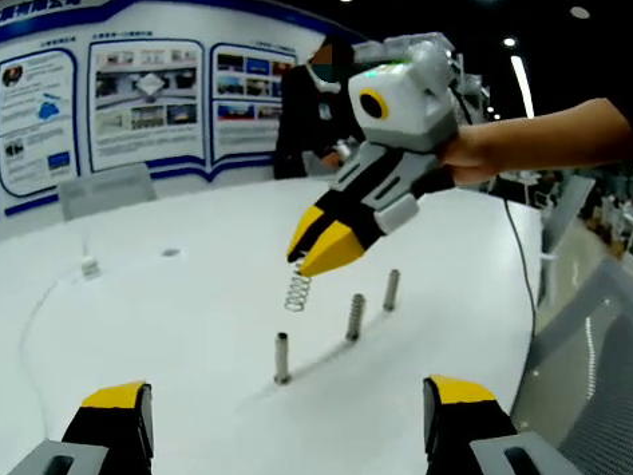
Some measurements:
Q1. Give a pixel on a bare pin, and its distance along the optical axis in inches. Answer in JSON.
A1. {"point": [284, 359], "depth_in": 9.4}

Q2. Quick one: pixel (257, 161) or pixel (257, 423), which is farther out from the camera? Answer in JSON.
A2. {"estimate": "pixel (257, 161)"}

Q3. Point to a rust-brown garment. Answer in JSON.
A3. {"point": null}

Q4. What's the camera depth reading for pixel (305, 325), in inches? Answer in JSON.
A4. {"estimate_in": 13.4}

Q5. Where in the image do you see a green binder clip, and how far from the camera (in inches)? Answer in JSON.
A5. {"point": null, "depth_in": null}

